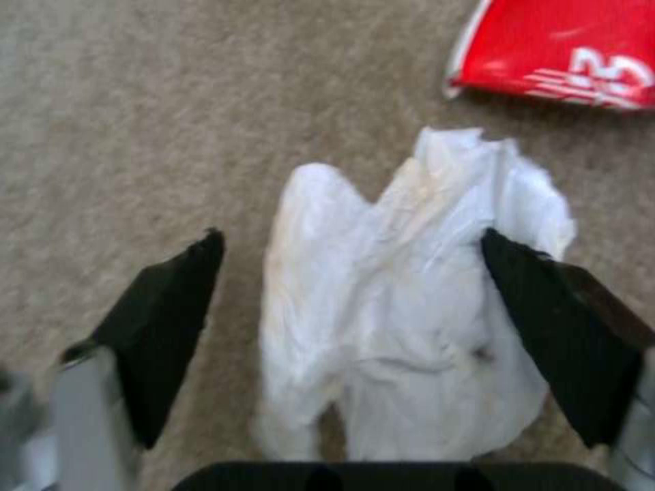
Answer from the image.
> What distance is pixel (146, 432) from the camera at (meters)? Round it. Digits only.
0.08
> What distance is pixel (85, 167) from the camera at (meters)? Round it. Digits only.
0.15
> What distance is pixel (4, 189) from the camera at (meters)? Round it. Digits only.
0.15
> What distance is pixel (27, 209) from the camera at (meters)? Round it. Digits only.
0.15
